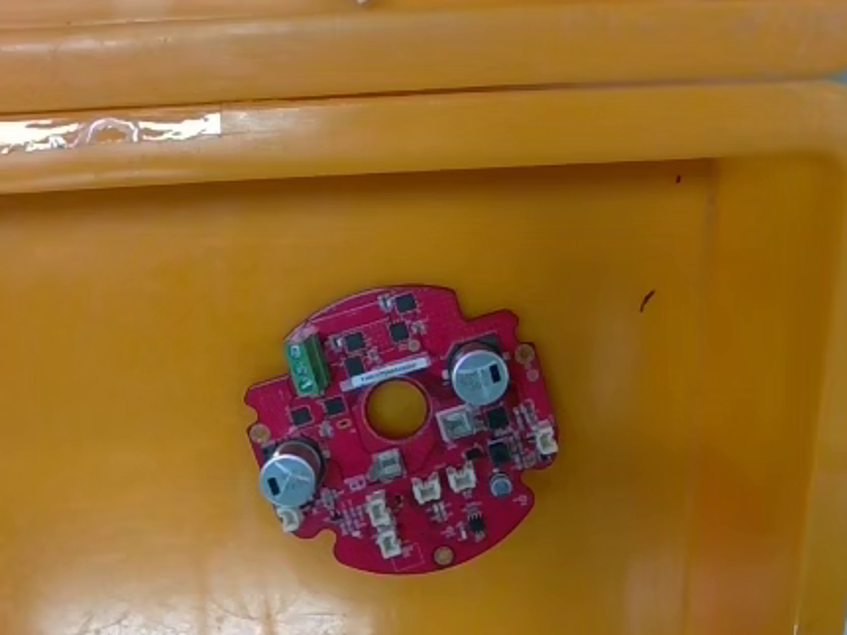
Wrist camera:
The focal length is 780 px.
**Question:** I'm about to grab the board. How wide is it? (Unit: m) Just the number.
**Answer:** 0.09

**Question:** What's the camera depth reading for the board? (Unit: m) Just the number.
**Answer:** 0.24

